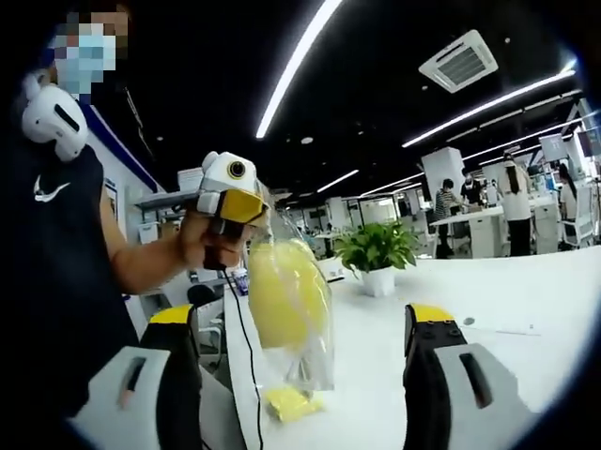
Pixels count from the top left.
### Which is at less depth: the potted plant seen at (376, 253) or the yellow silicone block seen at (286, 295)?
The yellow silicone block

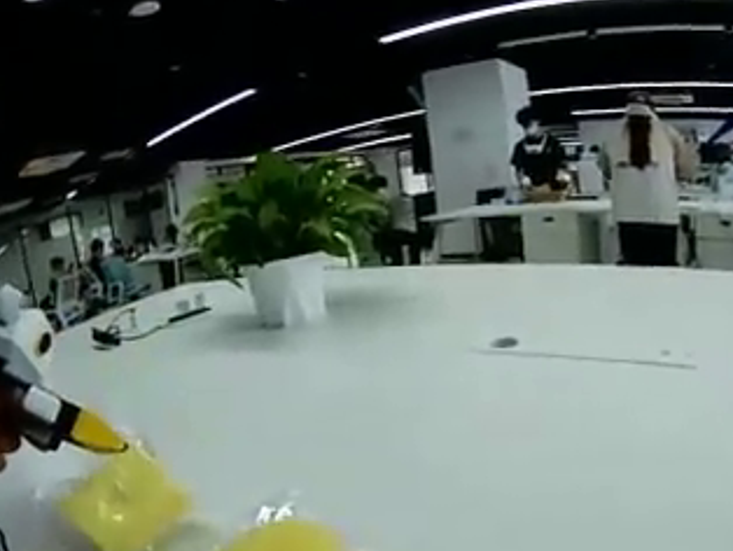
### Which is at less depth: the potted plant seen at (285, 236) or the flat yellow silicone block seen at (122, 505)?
The flat yellow silicone block

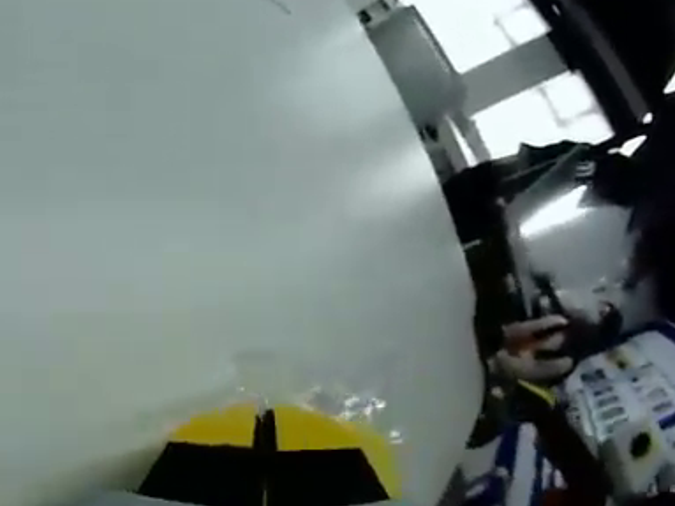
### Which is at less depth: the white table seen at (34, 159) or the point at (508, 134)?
The white table seen at (34, 159)

